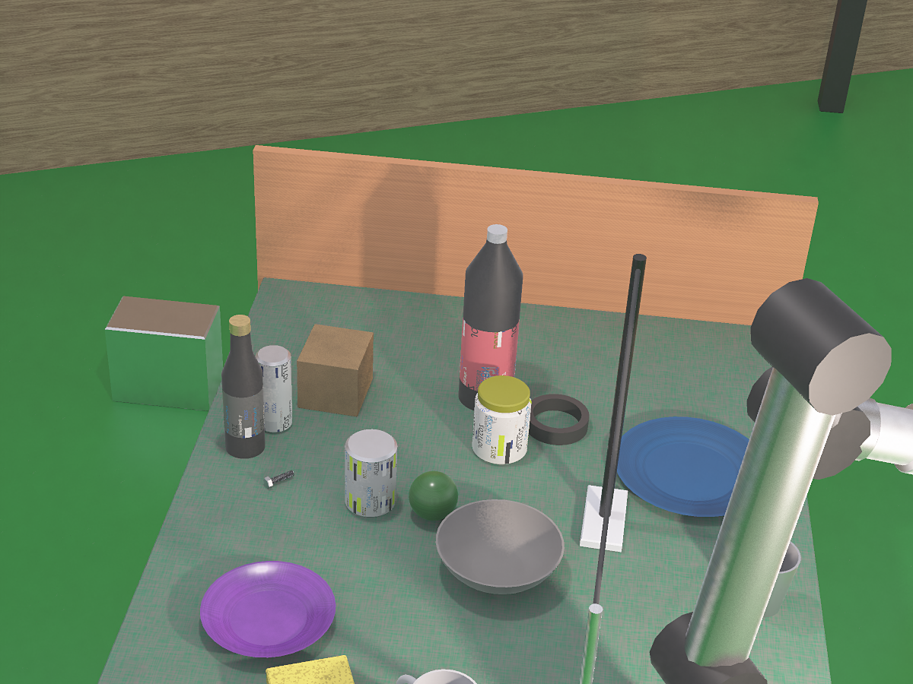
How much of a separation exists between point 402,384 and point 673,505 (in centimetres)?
49.6

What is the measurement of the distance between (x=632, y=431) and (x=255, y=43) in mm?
2339

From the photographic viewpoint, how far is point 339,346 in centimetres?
233.0

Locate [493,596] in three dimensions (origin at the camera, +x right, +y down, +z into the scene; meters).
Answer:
(0.050, 0.347, 2.021)

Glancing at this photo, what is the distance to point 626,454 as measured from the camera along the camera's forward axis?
2267 mm

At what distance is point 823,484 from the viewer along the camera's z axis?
10.666 feet

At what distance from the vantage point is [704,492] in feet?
7.273

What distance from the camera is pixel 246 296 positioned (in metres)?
3.759

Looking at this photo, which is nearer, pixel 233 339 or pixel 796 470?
pixel 796 470

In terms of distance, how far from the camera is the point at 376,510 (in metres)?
2.131

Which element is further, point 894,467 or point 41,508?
point 894,467

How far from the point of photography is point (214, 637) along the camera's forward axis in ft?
6.261

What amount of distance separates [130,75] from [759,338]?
120.10 inches

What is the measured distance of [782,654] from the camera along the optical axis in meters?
1.958

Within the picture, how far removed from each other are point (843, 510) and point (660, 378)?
926 mm

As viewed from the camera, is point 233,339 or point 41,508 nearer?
point 233,339

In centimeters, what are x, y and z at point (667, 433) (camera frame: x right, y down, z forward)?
(32.9, 14.3, 231.9)
